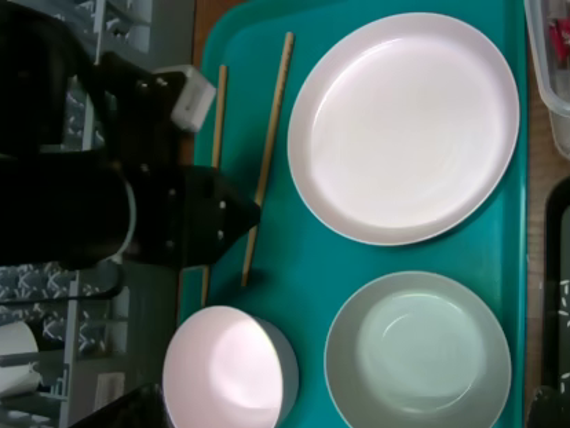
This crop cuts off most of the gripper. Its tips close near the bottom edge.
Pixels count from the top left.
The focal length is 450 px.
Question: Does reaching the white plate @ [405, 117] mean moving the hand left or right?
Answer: right

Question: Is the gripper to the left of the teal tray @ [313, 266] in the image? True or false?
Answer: false

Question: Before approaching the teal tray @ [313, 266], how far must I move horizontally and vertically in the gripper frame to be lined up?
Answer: 2.8 cm left / 10.6 cm down

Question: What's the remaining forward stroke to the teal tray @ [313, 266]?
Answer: 27.3 cm

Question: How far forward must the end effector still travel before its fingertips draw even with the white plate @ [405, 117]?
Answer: 30.2 cm

